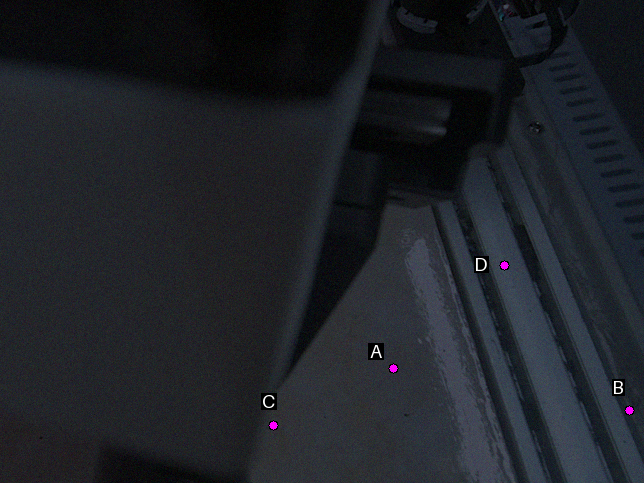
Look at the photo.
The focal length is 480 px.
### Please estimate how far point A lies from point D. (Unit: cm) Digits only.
10.0

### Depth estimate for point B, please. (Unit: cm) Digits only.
33.5

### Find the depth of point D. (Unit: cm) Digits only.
37.4

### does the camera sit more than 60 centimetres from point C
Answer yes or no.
No.

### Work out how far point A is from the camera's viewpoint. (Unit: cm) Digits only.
34.0

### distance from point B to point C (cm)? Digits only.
19.7

